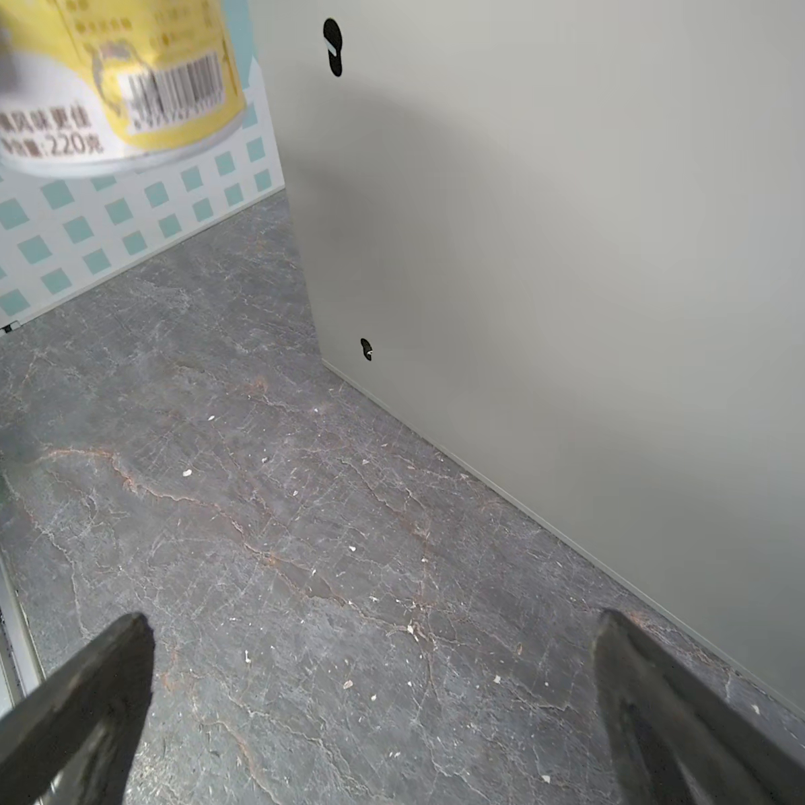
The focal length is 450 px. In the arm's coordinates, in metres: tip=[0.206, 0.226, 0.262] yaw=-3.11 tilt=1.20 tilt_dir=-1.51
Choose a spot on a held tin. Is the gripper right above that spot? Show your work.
Held tin: at (114, 91)
Going straight down, the gripper lands at: (393, 762)
Error right in the image ≈ -0.055 m
Error up in the image ≈ 0.096 m
Image right, in the arm's axes = (cos(yaw), sin(yaw)) = (cos(-3.11), sin(-3.11)) = (-1.000, -0.032)
Image up, in the arm's axes = (-sin(yaw), cos(yaw)) = (0.032, -1.000)
Move = error right × image right + error up × image up = -0.055 × (-1.000, -0.032) + 0.096 × (0.032, -1.000) = (0.058, -0.094) m
Target = tip + move = (0.206, 0.226) + (0.058, -0.094) = (0.264, 0.132) m
Distance to move = √(0.058² + (-0.094)²) = 0.110 m
Lined up (within 0.02 m)? 0.110 ≥ 0.02, so no
